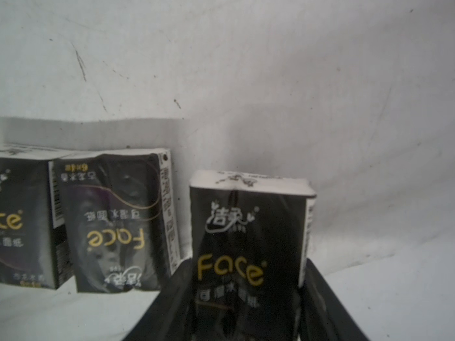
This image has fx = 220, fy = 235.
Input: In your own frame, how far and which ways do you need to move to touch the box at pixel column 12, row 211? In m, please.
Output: Left by 0.108 m, up by 0.018 m, forward by 0.013 m.
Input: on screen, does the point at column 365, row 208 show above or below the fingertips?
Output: Above.
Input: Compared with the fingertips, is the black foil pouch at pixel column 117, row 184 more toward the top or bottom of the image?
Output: Top.
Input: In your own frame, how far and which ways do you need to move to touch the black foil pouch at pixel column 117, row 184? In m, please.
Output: Left by 0.058 m, up by 0.031 m, forward by 0.016 m.
